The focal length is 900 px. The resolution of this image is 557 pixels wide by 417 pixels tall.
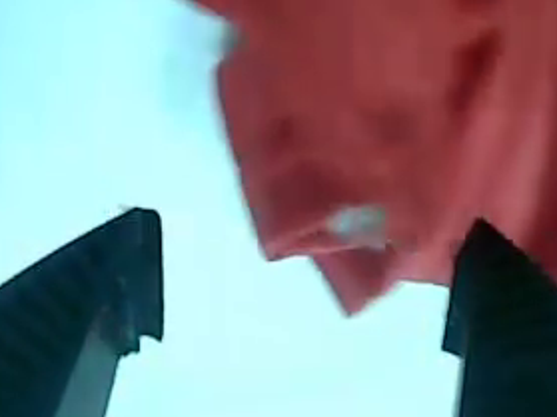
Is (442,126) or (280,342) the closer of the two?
(442,126)

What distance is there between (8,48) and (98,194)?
3.9cm

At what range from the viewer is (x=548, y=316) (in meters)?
0.115

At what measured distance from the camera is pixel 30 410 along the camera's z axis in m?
0.093

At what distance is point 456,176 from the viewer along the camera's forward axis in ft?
0.588

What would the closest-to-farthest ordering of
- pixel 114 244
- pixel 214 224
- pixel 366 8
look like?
pixel 114 244 < pixel 366 8 < pixel 214 224

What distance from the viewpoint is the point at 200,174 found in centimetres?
19.4

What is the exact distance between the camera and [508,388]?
0.100m

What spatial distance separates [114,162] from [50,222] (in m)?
0.023

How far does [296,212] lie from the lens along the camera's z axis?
0.181m

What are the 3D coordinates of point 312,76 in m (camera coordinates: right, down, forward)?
(0.006, -0.024, 0.166)

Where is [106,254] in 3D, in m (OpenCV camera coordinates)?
(-0.023, 0.006, 0.124)

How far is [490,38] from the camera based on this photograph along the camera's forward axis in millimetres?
167

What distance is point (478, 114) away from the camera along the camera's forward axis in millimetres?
174

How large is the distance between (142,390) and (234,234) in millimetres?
56

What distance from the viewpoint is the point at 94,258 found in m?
0.122

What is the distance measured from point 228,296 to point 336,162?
0.053 metres

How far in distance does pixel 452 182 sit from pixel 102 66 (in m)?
0.073

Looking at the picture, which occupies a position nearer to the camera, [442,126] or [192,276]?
[442,126]

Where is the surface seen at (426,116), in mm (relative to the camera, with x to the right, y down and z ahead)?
(28, -17, 173)

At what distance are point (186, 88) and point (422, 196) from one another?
0.051 meters

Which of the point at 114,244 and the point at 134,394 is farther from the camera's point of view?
the point at 134,394

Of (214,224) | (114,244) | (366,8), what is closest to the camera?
(114,244)
